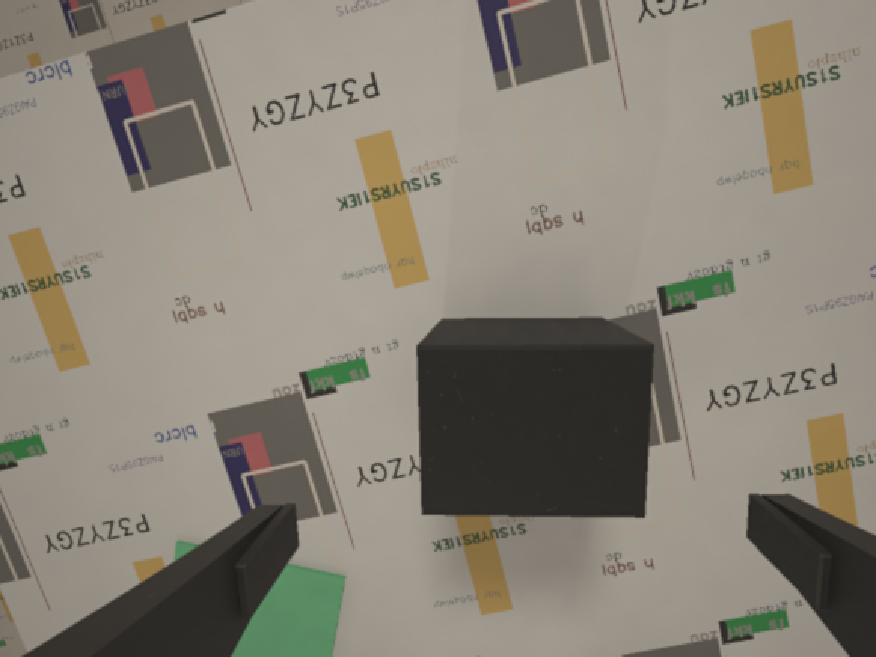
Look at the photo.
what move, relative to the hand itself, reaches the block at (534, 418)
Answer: Right by 0.008 m, up by 0.011 m and forward by 0.047 m.
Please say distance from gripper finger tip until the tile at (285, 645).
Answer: 0.225 m.
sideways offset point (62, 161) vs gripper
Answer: Left by 0.204 m.
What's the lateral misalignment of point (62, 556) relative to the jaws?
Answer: Left by 0.232 m.
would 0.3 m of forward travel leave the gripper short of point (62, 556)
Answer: No.
